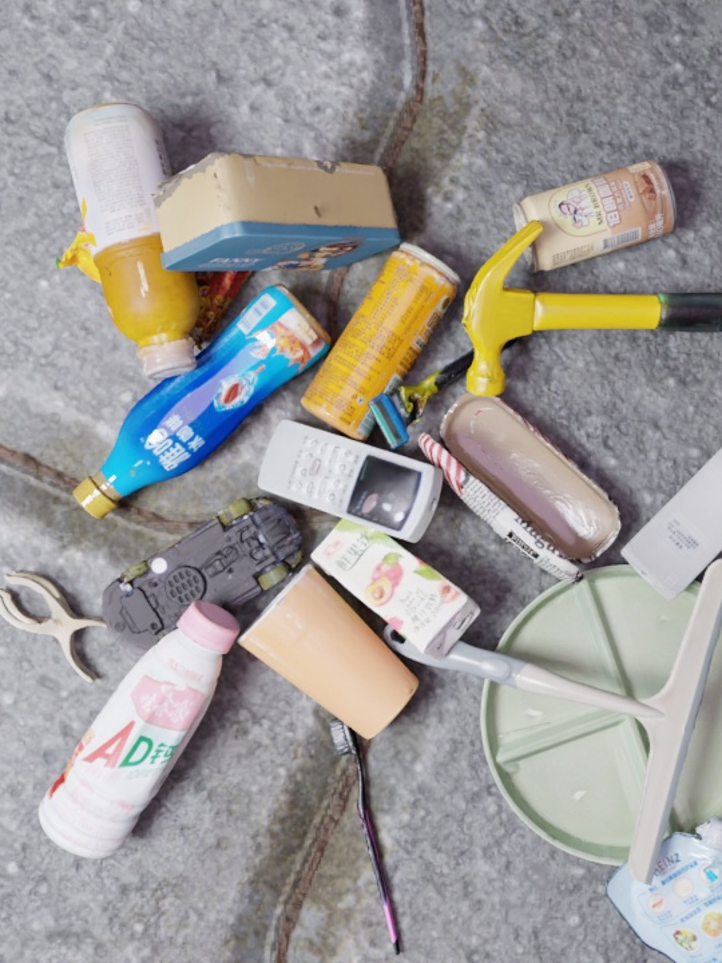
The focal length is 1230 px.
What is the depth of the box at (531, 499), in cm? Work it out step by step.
Edge pixels: (444, 414), (600, 555)
Real size ≈ 15.7 cm
Size in pixels = √((600 − 444)² + (555 − 414)²) = 210 px
Depth = focal length × real size / size in pixels = 1230 × 15.7 / 210 = 92.0 cm
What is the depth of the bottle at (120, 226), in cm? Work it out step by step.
Edge pixels: (90, 108), (154, 383)
Real size ≈ 20.1 cm
Size in pixels = √((154 − 90)² + (383 − 108)²) = 282 px
Depth = focal length × real size / size in pixels = 1230 × 20.1 / 282 = 87.7 cm
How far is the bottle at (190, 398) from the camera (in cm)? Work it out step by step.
Edge pixels: (83, 507), (307, 311)
Real size ≈ 22.2 cm
Size in pixels = √((307 − 83)² + (507 − 311)²) = 298 px
Depth = focal length × real size / size in pixels = 1230 × 22.2 / 298 = 91.6 cm
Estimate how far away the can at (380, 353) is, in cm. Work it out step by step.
Edge pixels: (434, 256), (329, 426)
Real size ≈ 15.1 cm
Size in pixels = √((434 − 329)² + (426 − 256)²) = 200 px
Depth = focal length × real size / size in pixels = 1230 × 15.1 / 200 = 92.9 cm
